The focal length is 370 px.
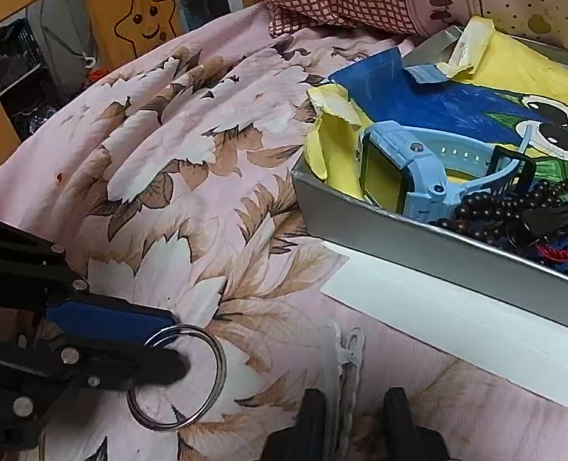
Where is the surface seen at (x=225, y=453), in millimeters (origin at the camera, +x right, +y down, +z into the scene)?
(-22, 72, 106)

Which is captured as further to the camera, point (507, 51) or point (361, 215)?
point (507, 51)

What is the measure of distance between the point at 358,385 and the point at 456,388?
0.109 feet

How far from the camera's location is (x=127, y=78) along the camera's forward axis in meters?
0.327

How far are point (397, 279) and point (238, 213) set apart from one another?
8.2 cm

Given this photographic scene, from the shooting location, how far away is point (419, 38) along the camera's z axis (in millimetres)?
318

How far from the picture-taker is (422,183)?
12.6cm

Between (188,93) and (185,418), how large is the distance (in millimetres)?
259

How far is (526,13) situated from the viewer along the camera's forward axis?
0.688ft

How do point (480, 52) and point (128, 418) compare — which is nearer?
point (128, 418)

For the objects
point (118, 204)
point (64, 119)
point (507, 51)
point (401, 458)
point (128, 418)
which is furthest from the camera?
point (64, 119)

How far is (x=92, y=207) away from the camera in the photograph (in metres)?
0.212

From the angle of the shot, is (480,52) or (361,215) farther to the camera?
(480,52)

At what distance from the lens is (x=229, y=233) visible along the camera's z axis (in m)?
0.173

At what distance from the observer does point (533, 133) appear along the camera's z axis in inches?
7.58

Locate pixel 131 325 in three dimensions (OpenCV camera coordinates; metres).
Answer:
(-0.065, 0.036, 0.142)

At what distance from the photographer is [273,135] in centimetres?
24.2

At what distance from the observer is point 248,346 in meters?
0.135

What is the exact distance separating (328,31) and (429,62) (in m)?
0.189

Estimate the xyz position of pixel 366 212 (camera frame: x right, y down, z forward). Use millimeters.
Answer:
(29, -7, 132)

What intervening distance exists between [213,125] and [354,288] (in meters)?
0.173

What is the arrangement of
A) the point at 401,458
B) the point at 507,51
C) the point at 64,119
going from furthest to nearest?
the point at 64,119, the point at 507,51, the point at 401,458

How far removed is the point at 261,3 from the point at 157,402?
0.500 metres
